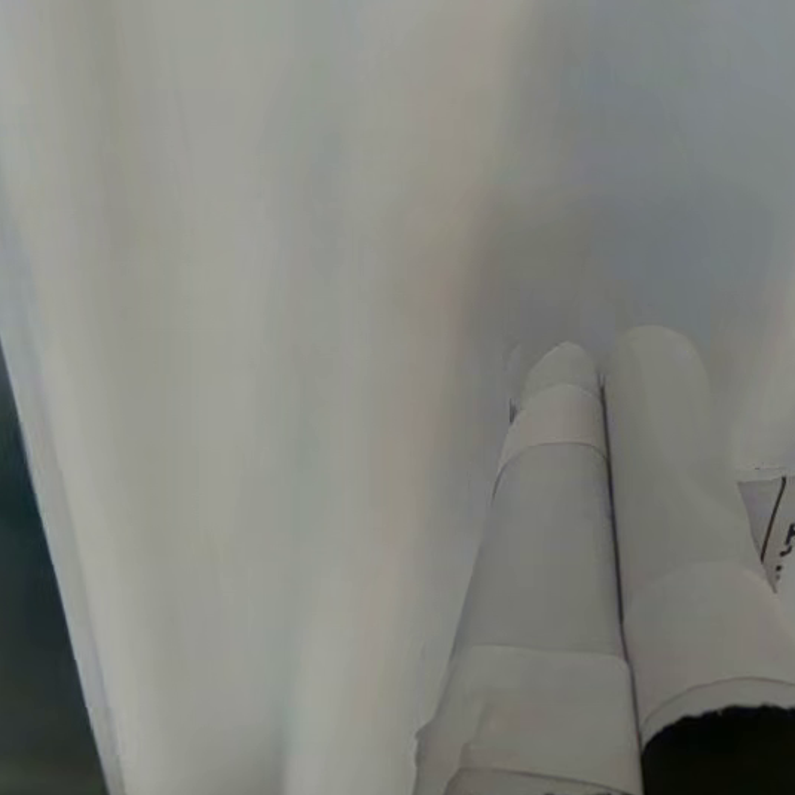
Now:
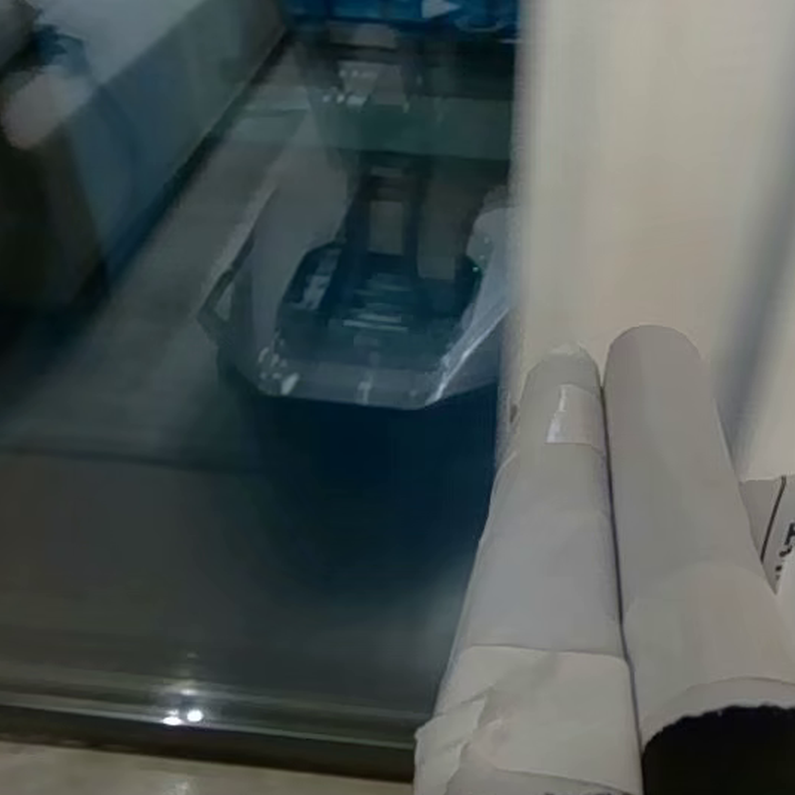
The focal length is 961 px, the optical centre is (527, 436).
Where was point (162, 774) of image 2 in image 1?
out of view
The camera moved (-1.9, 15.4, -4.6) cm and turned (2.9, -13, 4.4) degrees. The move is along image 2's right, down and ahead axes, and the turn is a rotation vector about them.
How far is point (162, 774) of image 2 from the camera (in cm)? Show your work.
Same point in image 1: out of view, so can't triangulate
Depth by eye ≈ 124.8 cm
